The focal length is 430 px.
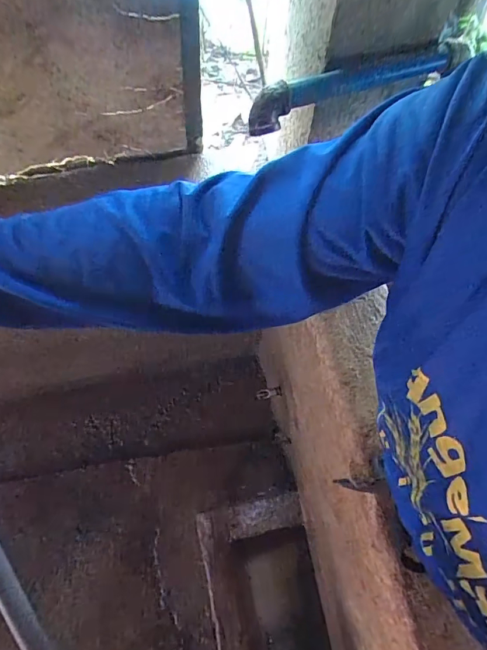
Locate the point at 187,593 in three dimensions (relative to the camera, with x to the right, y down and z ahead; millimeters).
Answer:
(-167, 794, 1267)

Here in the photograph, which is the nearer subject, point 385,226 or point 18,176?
point 385,226

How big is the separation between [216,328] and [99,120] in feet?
1.370

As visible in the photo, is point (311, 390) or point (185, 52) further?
point (311, 390)

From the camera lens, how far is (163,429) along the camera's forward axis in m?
1.453

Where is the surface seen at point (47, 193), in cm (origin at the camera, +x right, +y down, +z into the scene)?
(-33.2, -22.1, 72.3)

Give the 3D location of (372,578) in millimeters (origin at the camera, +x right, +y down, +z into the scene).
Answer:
(171, 335, 565)

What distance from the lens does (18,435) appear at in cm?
143.6

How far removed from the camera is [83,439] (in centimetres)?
139.4

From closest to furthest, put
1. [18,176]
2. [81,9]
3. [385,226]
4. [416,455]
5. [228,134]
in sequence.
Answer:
[385,226] < [416,455] < [81,9] < [18,176] < [228,134]

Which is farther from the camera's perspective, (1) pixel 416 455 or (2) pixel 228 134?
(2) pixel 228 134

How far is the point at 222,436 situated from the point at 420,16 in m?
1.304

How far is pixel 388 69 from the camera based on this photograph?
37.1 cm

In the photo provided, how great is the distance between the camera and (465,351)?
251 millimetres

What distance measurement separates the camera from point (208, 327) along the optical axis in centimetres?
37.0

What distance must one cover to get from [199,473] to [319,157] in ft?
4.101

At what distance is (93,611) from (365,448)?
108.3 cm

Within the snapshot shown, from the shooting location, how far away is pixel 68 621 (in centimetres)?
117.0

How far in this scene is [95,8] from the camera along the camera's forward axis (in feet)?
1.451

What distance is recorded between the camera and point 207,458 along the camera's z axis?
137.4 centimetres

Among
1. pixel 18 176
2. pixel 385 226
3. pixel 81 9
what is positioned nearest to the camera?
pixel 385 226

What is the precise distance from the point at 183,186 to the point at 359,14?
0.192 meters

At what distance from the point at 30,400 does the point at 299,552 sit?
1012mm
